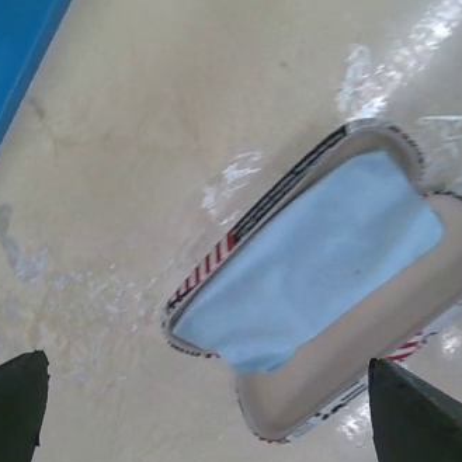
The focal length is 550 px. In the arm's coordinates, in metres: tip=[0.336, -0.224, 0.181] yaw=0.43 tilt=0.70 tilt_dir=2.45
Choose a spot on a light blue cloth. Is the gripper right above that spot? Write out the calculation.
Light blue cloth: pixel (360, 225)
Going straight down, the gripper lands at: (312, 263)
Error right in the image ≈ 0.023 m
Error up in the image ≈ 0.020 m
Image right, in the arm's axes = (cos(yaw), sin(yaw)) = (cos(0.43), sin(0.43)) = (0.909, 0.417)
Image up, in the arm's axes = (-sin(yaw), cos(yaw)) = (-0.417, 0.909)
Move = error right × image right + error up × image up = 0.023 × (0.909, 0.417) + 0.020 × (-0.417, 0.909) = (0.013, 0.028) m
Goal = tip + move = (0.336, -0.224) + (0.013, 0.028) = (0.349, -0.196) m
Length of the move = √(0.013² + 0.028²) = 0.031 m
Lined up (within 0.02 m)? 0.031 ≥ 0.02, so no
